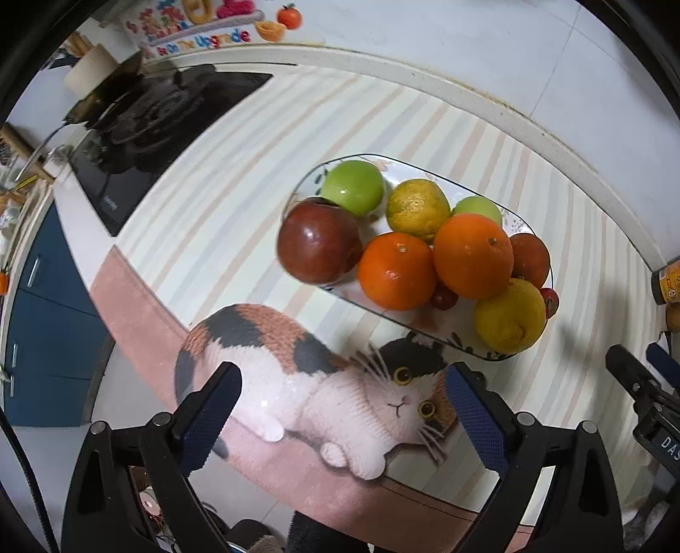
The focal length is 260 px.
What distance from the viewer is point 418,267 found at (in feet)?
0.602

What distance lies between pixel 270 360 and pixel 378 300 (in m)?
0.113

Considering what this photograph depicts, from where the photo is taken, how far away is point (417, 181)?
200mm

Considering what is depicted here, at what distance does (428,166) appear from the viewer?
278 mm

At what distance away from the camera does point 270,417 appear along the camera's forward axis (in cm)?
21.0

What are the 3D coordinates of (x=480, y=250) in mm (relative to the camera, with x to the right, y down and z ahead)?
(88, -25, 149)

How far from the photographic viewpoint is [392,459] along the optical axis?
0.194 meters

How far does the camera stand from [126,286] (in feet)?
0.838

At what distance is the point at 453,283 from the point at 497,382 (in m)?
0.125

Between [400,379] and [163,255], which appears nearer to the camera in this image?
[400,379]

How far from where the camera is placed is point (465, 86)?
27.4 centimetres

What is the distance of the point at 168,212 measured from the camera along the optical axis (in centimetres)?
28.1

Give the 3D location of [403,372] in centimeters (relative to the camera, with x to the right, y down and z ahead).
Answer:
(5.4, 7.3, 21.7)

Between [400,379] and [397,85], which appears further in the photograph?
[397,85]

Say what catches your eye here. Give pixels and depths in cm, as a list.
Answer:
- red apple (319, 240): 16.7 cm
- plate (523, 226): 22.2 cm

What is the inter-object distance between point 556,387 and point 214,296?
38.2cm

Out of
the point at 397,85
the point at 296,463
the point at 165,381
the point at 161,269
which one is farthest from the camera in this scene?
the point at 397,85

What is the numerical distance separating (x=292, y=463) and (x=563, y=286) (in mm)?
350
